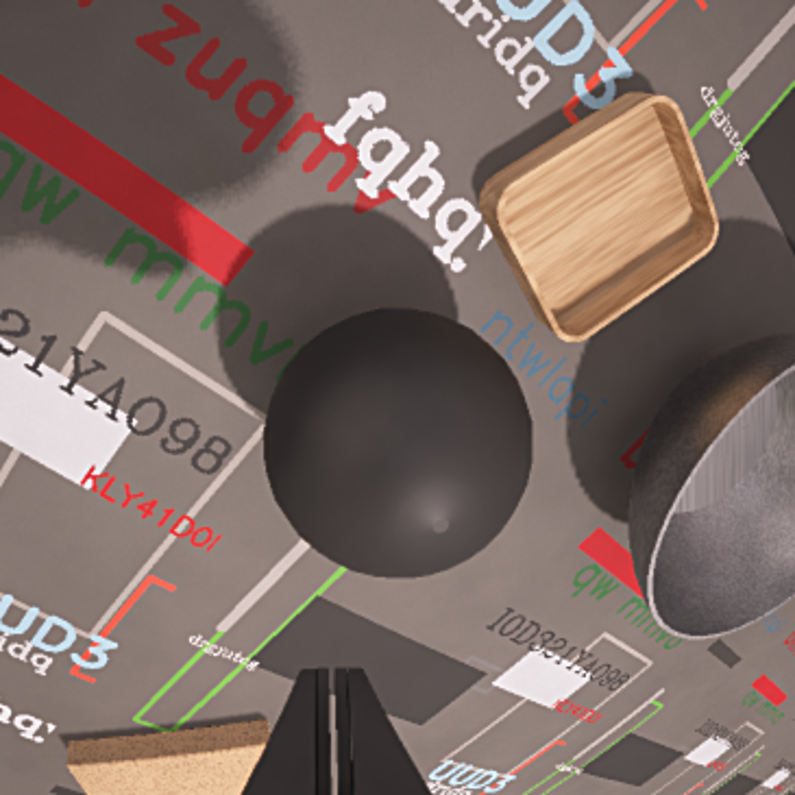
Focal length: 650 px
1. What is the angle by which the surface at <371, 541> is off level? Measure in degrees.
around 25°
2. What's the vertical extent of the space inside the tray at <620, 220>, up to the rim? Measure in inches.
around 0.5 inches
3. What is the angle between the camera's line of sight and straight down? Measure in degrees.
around 32°
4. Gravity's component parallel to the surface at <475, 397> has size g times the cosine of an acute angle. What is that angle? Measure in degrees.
around 40°
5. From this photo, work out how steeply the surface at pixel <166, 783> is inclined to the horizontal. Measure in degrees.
around 0°
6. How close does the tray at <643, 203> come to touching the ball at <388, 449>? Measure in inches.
around 1.1 inches
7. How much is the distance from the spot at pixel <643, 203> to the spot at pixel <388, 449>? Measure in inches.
around 5.2 inches
